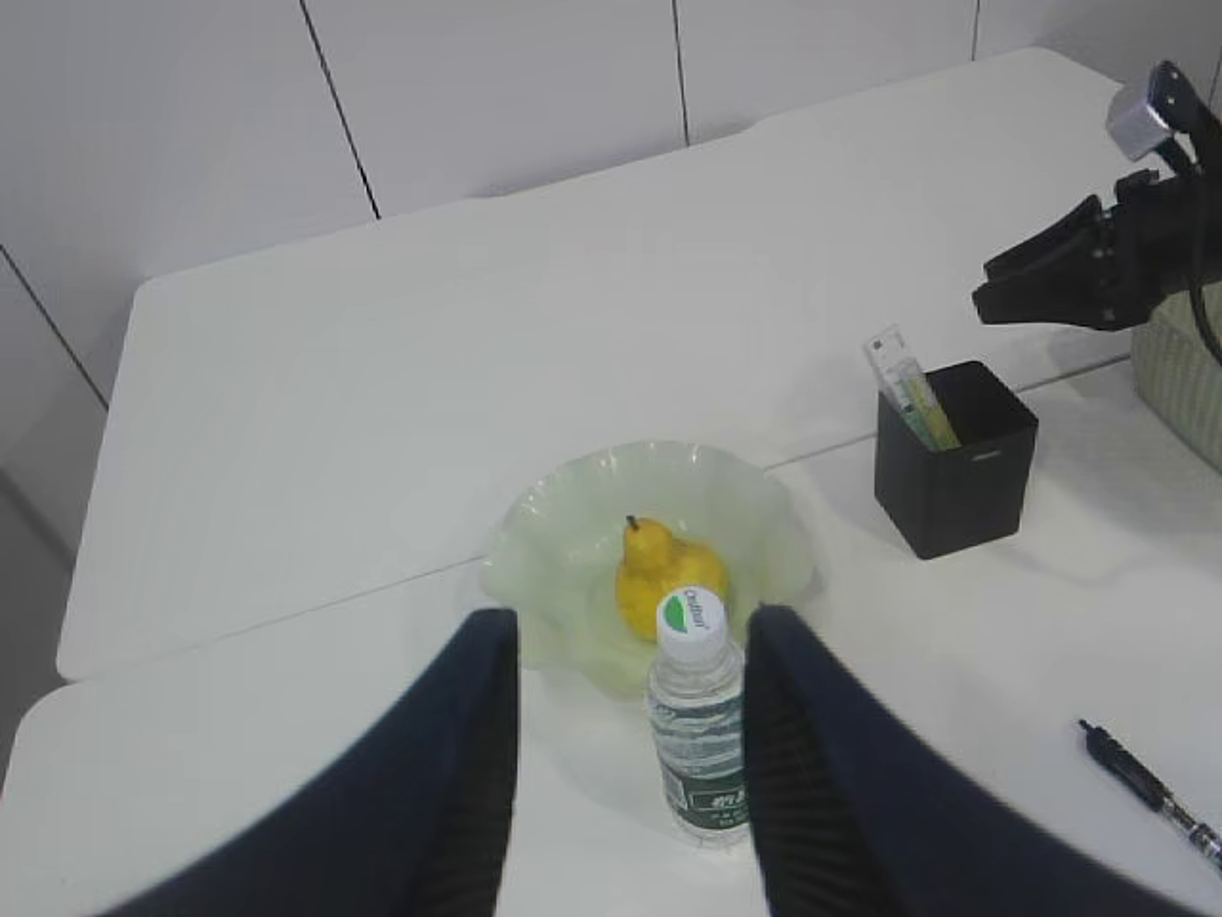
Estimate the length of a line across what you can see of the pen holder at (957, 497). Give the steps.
True size ~ 11.8 cm
Edges: (875, 481), (1036, 434)
Apparent size = sqrt((1036 - 875)**2 + (481 - 434)**2) = 168 px
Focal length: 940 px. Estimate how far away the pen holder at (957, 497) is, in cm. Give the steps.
Distance = focal length * true size / apparent size = 940 * 11.8 / 168 = 66.0 cm
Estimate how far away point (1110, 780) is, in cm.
51.8
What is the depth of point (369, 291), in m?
1.040
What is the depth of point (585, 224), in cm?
107.8
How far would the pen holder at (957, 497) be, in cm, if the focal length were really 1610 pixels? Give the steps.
Distance = focal length * true size / apparent size = 1610 * 11.8 / 168 = 113.1 cm
